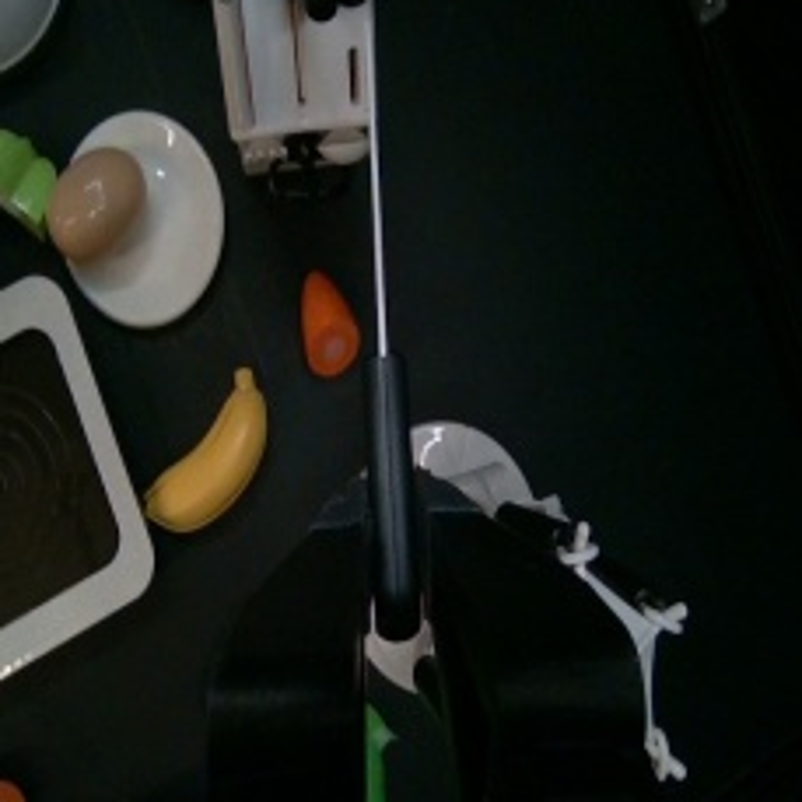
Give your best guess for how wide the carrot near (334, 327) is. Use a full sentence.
A gripper closing on the carrot near (334, 327) needs an opening of about 3.2 cm.

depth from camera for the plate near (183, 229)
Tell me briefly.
The depth of the plate near (183, 229) is 33.9 cm.

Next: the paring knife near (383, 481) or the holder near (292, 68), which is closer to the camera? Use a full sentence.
Of the two, the paring knife near (383, 481) and the holder near (292, 68), the one nearest the camera is the paring knife.

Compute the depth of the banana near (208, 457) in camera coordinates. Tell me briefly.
The banana near (208, 457) is at a depth of 32.5 cm.

